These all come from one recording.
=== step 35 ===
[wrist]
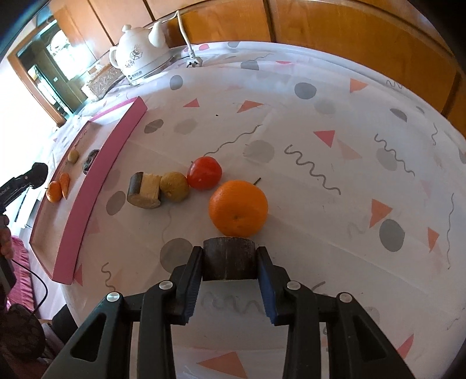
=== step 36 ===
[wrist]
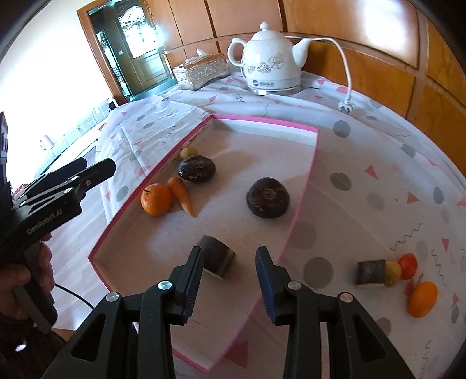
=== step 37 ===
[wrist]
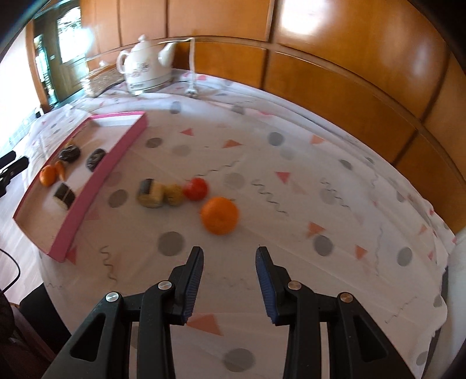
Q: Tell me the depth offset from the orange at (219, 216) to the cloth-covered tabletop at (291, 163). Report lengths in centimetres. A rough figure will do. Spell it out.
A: ten centimetres
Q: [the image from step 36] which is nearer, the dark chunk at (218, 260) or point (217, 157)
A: the dark chunk at (218, 260)
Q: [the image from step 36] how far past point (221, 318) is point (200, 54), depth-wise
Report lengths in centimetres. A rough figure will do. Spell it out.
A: thirty-three centimetres
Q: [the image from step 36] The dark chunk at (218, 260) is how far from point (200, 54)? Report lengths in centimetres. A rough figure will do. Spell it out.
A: sixty-seven centimetres
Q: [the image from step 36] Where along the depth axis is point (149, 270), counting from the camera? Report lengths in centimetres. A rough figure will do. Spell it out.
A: seventeen centimetres
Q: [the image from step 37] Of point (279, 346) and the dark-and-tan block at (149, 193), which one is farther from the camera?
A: the dark-and-tan block at (149, 193)
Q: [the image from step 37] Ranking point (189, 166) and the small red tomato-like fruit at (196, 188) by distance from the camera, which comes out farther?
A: point (189, 166)
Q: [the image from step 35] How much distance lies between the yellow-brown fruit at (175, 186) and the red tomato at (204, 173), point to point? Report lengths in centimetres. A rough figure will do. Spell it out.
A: three centimetres
